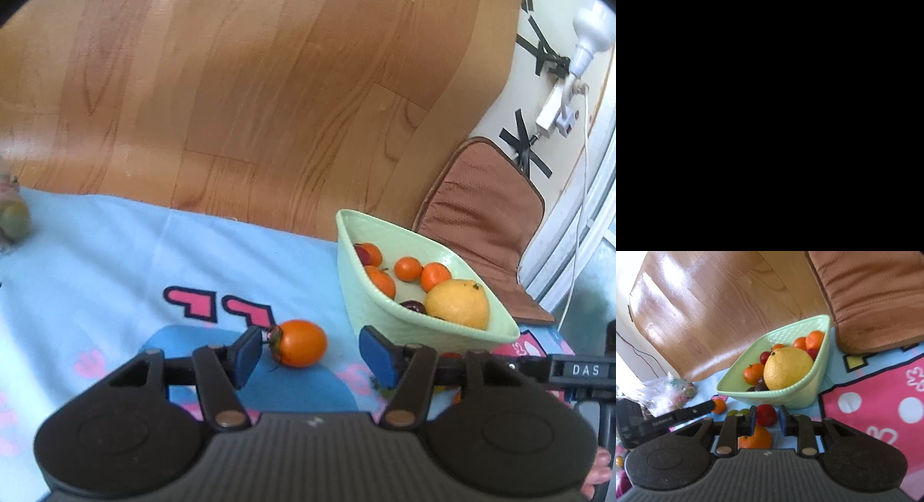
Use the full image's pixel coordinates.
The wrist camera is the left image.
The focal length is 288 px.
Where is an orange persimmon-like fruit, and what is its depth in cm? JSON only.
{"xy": [298, 343], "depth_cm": 16.2}
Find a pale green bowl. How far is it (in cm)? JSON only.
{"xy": [389, 313], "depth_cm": 17.8}
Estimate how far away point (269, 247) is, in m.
0.281
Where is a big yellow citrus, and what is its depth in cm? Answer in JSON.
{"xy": [458, 303], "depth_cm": 22.3}
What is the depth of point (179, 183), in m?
0.296
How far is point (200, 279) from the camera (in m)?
0.204
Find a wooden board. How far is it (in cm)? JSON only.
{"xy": [231, 108], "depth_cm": 27.3}
